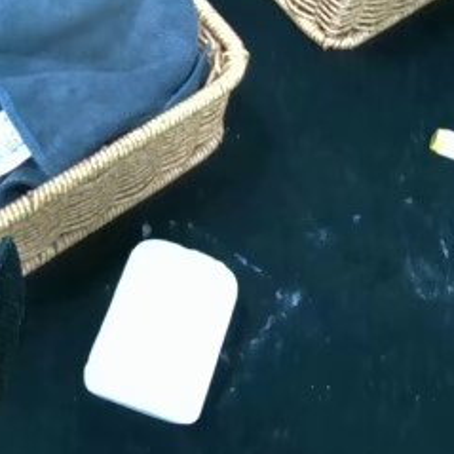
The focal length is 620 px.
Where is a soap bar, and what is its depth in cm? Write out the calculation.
Pixel: (154, 358)
Edge pixels: (136, 408), (189, 250)
Span in the image = √((189 − 136)² + (408 − 250)²) = 167 px
Physical span ≈ 8.4 cm
Distance = focal length × physical span / span in the image = 620 × 8.4 / 167 = 31.2 cm
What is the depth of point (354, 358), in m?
0.33
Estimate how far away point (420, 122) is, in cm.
40.1
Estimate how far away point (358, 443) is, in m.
0.32
